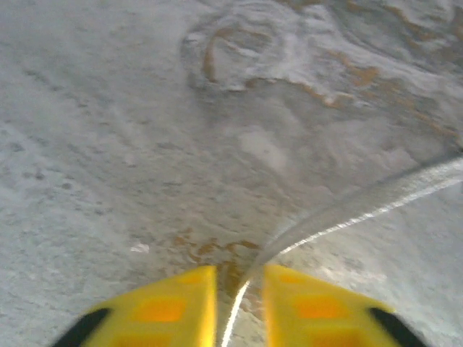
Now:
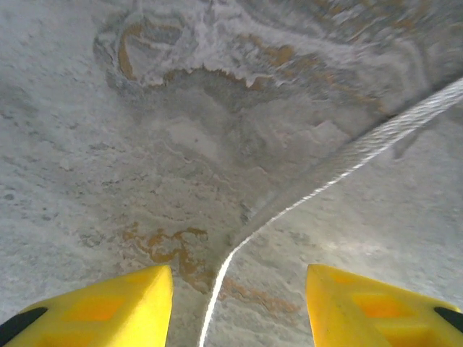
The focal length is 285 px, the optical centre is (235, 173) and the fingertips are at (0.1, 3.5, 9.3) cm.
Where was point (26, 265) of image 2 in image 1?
[69, 259]
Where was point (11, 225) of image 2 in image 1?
[62, 216]
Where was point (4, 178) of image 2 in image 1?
[65, 167]
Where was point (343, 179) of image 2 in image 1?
[408, 210]
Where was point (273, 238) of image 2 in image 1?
[326, 262]
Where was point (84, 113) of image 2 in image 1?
[158, 110]
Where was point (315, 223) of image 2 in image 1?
[372, 251]
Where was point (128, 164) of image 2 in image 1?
[193, 167]
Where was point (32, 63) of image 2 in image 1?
[117, 54]
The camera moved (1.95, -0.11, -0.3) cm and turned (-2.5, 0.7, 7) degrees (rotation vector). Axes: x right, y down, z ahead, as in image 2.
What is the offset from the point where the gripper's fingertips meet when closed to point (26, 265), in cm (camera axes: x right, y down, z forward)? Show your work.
Match in image 1: (69, 259)
Lens distortion: small
Corrected for the turn = (69, 259) rotated by (2.5, -0.7, -7) degrees = (78, 266)
Shift in x = 78 − 26 = 52 px
Pixels from centre = 78 − 235 = -157 px
Depth = (focal length × move right − pixels from centre × move ahead) ÷ shift = (285 × 1.95 − (-157) × (-0.3)) ÷ 52 = (555.75 − 47.1) ÷ 52 = 508.65 ÷ 52 = 9.8 cm
Right of the camera = (x − centre x) × depth ÷ focal length = (26 − 235) × 9.8 ÷ 285 = -7.2 cm
Down from the camera = (y − centre y) × depth ÷ focal length = (265 − 173) × 9.8 ÷ 285 = 3.2 cm
Offset = (right, down, depth) − fingertips = (-7.2, 3.2, 9.8) − (0.1, 3.5, 9.3) = (-7.3, -0.3, 0.5) cm
Would closing now pinch that exact spot? no
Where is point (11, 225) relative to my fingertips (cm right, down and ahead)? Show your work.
Match in image 1: (62, 216)
Lens distortion: small
Corrected for the turn = (62, 216) rotated by (2.5, -0.7, -7) degrees = (64, 225)
Shift in x = 64 − 11 = 53 px
Pixels from centre = 64 − 235 = -171 px
Depth = (focal length × move right − pixels from centre × move ahead) ÷ shift = (285 × 1.95 − (-171) × (-0.3)) ÷ 53 = (555.75 − 51.3) ÷ 53 = 504.45 ÷ 53 = 9.5 cm
Right of the camera = (x − centre x) × depth ÷ focal length = (11 − 235) × 9.5 ÷ 285 = -7.5 cm
Down from the camera = (y − centre y) × depth ÷ focal length = (225 − 173) × 9.5 ÷ 285 = 1.7 cm
Offset = (right, down, depth) − fingertips = (-7.5, 1.7, 9.5) − (0.1, 3.5, 9.3) = (-7.6, -1.8, 0.2) cm
Would closing now pinch that exact spot? no
